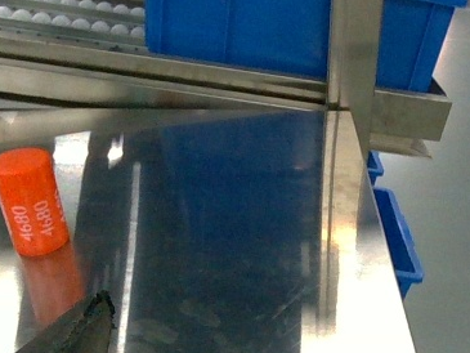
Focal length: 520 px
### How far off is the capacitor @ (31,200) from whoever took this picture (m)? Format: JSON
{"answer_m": 0.419}

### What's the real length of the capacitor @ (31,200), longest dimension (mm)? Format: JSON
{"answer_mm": 93}

